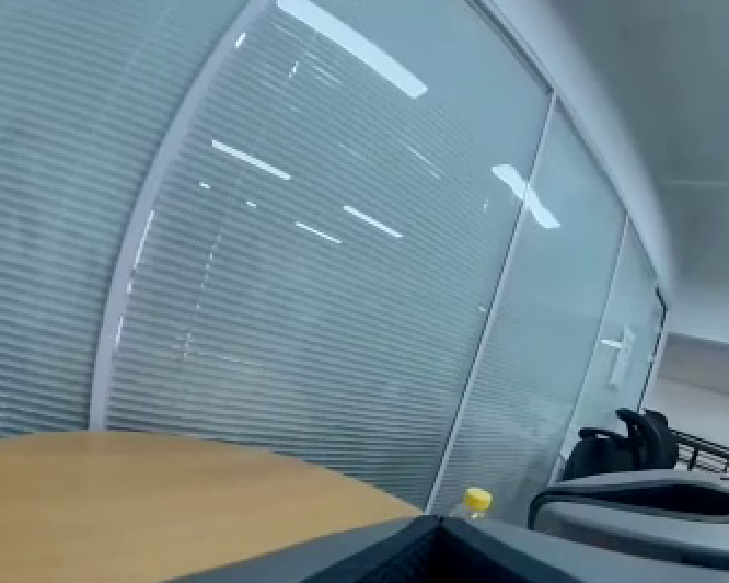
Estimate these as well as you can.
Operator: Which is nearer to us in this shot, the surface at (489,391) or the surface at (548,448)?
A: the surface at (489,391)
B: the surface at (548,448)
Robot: A
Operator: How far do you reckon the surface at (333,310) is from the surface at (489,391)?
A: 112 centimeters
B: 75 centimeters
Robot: B
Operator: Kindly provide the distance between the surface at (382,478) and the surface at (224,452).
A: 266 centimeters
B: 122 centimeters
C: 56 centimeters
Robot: C
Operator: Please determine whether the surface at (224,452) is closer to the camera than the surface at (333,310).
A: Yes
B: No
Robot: A
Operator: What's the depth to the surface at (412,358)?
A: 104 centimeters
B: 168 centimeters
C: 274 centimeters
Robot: A
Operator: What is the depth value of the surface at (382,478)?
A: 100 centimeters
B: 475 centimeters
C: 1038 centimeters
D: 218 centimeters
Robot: A
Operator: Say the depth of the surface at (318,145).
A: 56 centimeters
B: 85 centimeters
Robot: B
